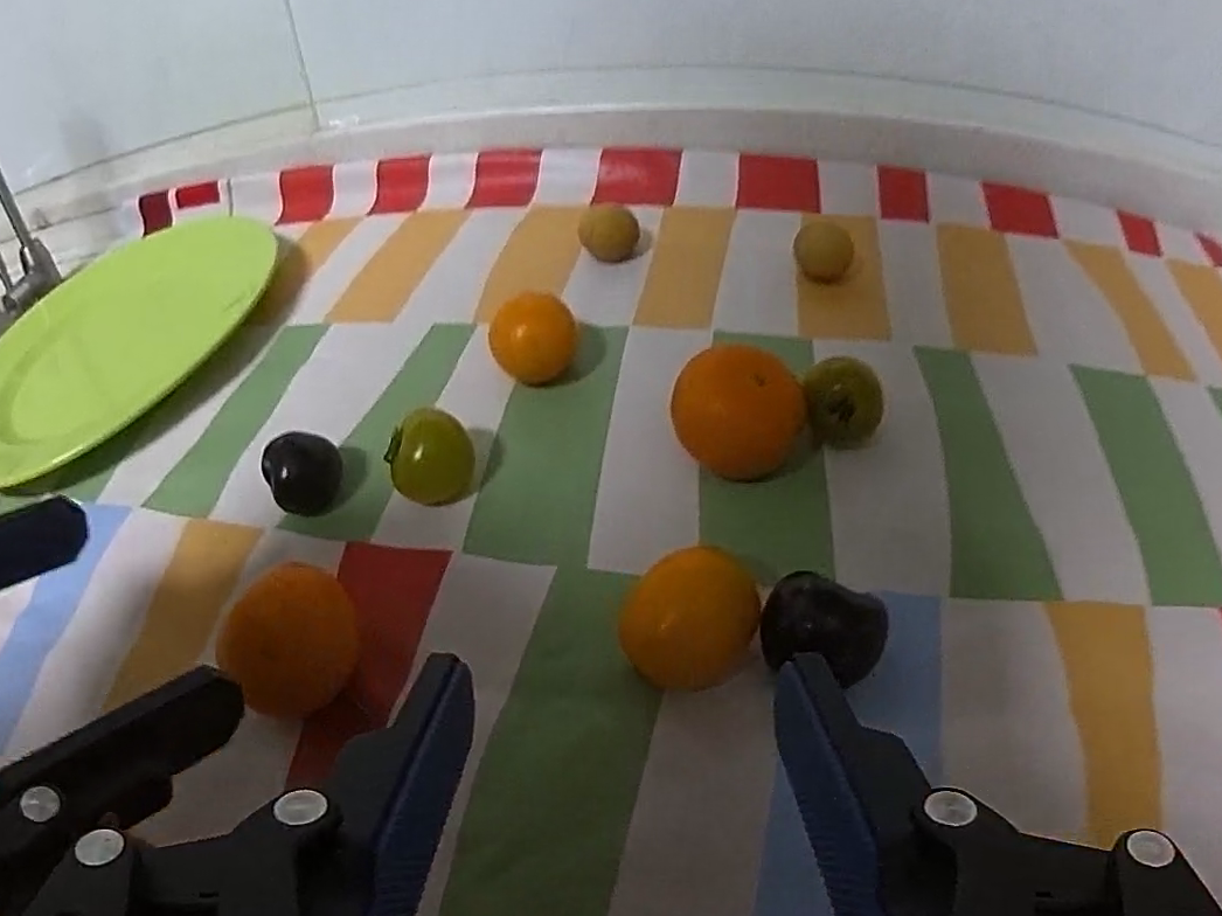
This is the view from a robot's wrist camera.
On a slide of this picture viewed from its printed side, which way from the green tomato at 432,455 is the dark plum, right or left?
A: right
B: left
A
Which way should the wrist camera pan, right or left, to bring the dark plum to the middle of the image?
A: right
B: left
A
